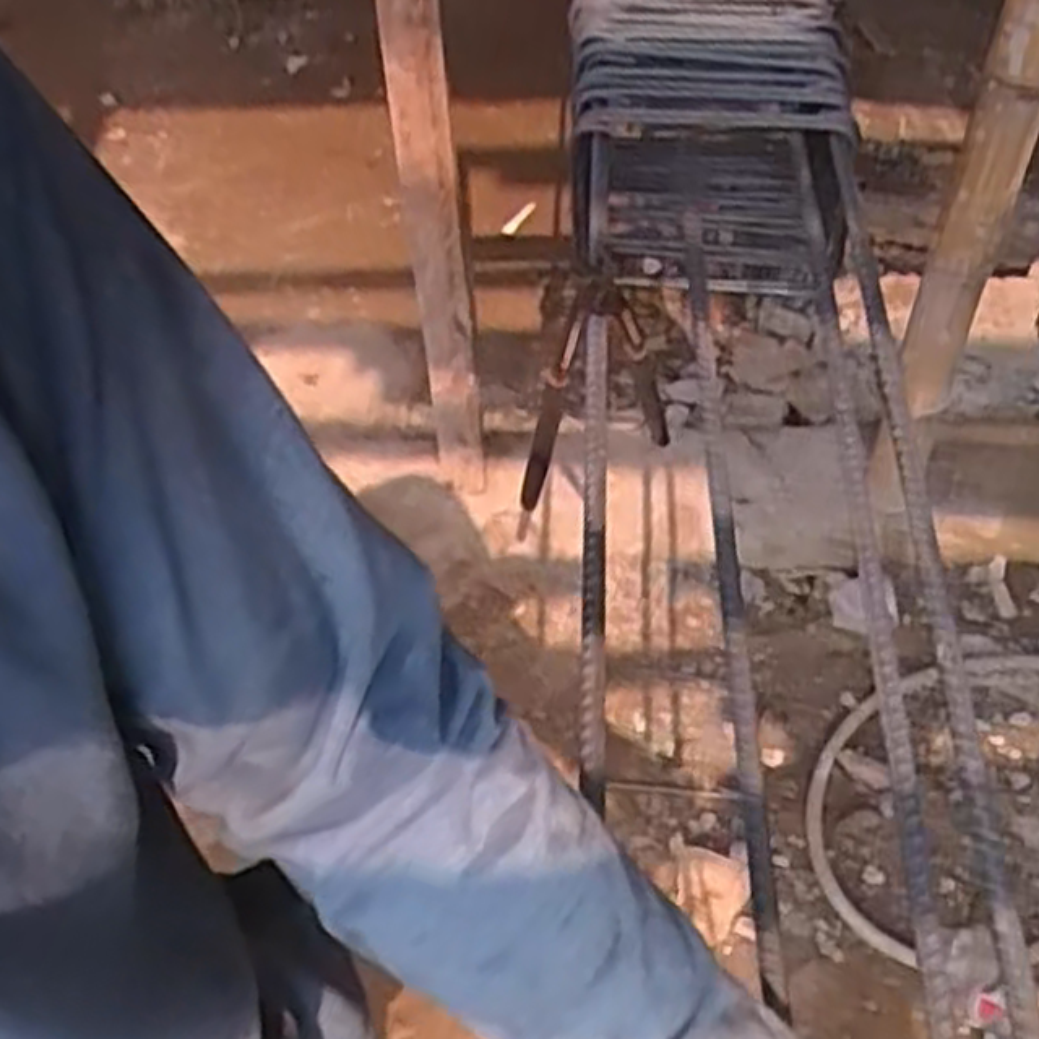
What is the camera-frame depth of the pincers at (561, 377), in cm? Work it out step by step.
Edge pixels: (572, 283), (527, 519)
Actual size across the view ≈ 17.0 cm
Size in pixels = √((572 − 527)² + (519 − 283)²) = 240 px
Focal length ≈ 1170 px
Depth = focal length × actual size ÷ size in pixels = 1170 × 17.0 ÷ 240 = 82.9 cm
